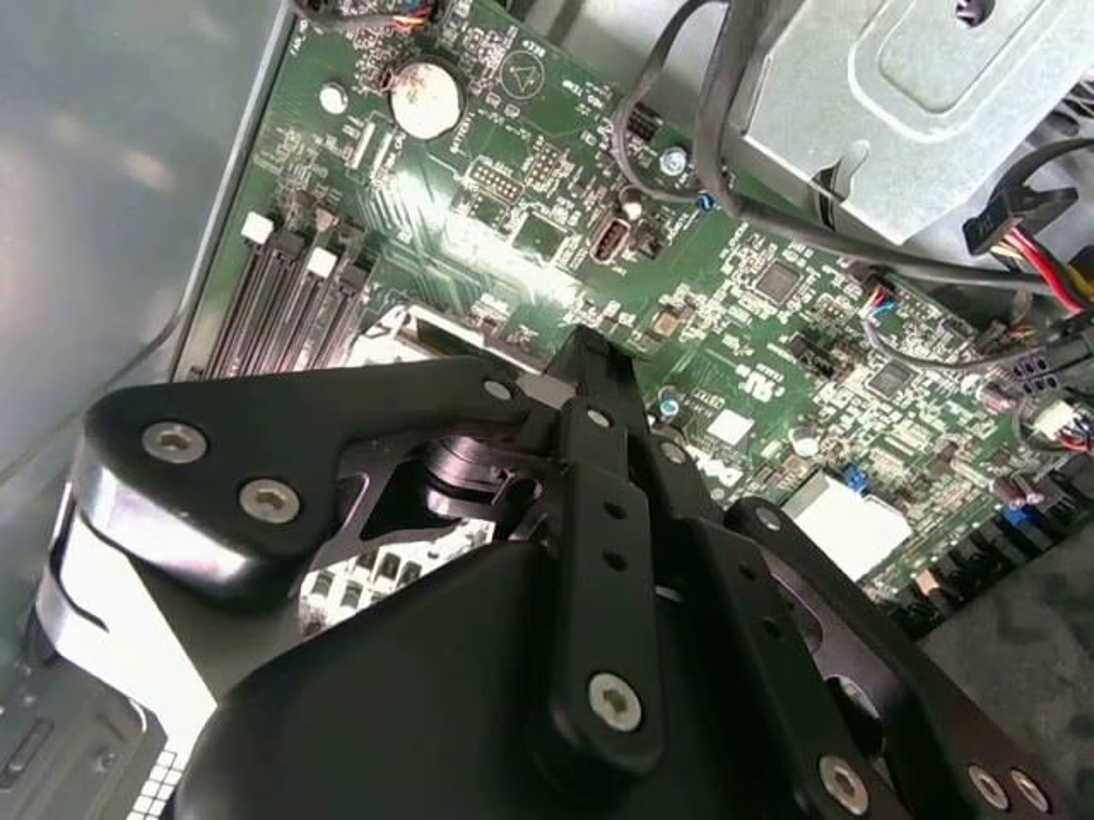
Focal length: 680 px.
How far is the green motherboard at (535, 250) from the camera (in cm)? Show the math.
True span ≈ 25.5 cm
Opposite edges: (248, 160), (973, 389)
Span in pixels = √((973 - 248)² + (389 - 160)²) = 760 px
Distance = focal length · true span / span in pixels = 680 · 25.5 / 760 = 22.8 cm
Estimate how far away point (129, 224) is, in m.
0.157
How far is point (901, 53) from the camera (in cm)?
11.2
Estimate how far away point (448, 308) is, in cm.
22.8
